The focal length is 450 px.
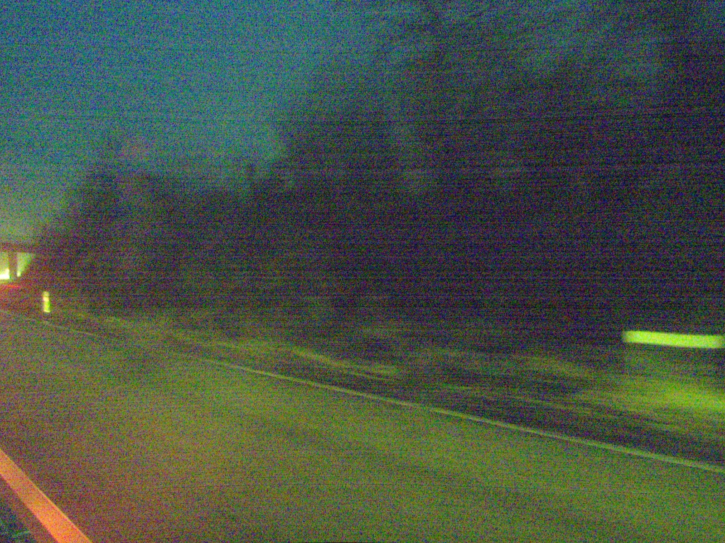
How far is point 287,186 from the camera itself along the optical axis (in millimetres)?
17358

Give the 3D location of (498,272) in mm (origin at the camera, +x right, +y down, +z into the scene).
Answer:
(3039, 28, 10297)

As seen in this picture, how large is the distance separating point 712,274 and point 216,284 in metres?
14.4

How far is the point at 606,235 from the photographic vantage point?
8.97m

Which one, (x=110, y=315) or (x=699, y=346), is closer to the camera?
(x=699, y=346)

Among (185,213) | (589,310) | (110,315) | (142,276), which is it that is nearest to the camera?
(589,310)

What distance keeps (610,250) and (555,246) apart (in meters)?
1.02

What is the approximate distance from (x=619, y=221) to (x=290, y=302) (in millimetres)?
9332

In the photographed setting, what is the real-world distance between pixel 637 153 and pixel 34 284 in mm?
47614

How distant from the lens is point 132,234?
2372 cm

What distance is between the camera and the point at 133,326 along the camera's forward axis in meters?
15.6

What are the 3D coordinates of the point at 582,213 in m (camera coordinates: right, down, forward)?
(4.30, -1.10, 9.04)

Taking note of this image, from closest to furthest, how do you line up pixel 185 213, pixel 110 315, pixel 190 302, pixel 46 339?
pixel 46 339
pixel 190 302
pixel 110 315
pixel 185 213

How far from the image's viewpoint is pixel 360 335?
1134cm

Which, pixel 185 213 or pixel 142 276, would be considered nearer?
pixel 185 213

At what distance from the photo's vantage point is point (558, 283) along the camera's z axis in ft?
30.5

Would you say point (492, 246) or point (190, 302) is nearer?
point (492, 246)

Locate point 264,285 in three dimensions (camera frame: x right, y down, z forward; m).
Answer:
(-3.60, 0.51, 16.47)

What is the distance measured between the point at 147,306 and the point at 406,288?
14.7m

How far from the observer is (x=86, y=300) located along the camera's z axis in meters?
26.3

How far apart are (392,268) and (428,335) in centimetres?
342

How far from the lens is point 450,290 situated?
11566mm

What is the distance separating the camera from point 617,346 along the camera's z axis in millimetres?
8265
